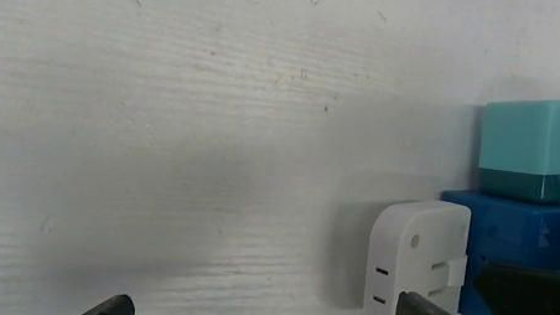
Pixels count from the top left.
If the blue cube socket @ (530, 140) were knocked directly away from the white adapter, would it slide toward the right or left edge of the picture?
right
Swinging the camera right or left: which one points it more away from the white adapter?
left
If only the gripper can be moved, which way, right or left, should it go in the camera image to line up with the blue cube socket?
right
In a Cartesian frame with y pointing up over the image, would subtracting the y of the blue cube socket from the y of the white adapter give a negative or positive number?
negative
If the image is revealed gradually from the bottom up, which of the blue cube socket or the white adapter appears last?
the blue cube socket
